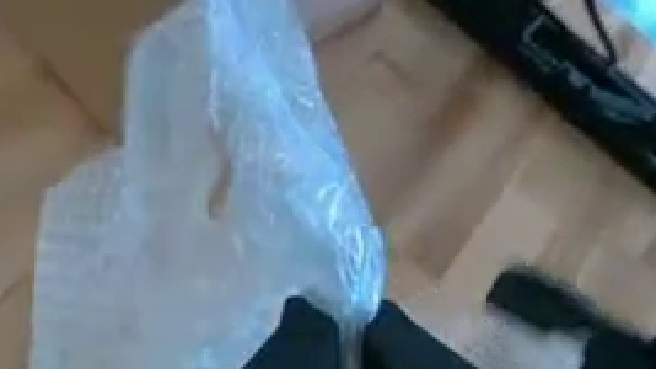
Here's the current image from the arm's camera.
what depth is the spot at (524, 134) at
Reply in plain English.
Answer:
Somewhere near 23.8 inches.
How far from the spot at (109, 151) is the spot at (654, 316)? Reply in plain English.
Answer:
They're about 15.0 inches apart.
what depth is the spot at (111, 55) at
Reply in plain English.
Answer:
Roughly 16.2 inches.
Is the spot at (568, 225) located more distant from the camera compared to the spot at (109, 151)? Answer yes or no.
Answer:
yes
